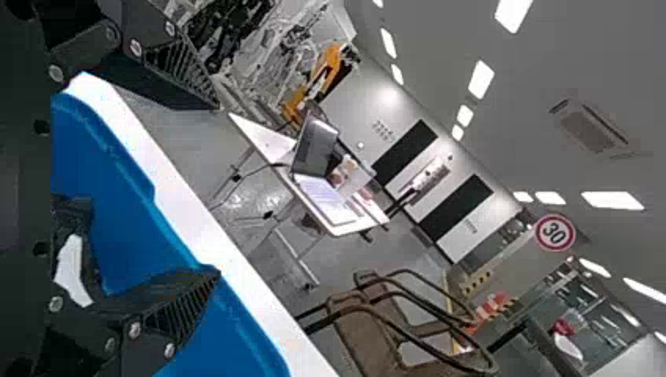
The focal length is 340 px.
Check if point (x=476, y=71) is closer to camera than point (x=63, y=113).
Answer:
nope
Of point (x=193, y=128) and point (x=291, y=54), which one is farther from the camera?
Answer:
point (x=291, y=54)
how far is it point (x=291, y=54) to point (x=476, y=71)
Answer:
2.66 metres
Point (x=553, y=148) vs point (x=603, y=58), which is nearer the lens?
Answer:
point (x=603, y=58)
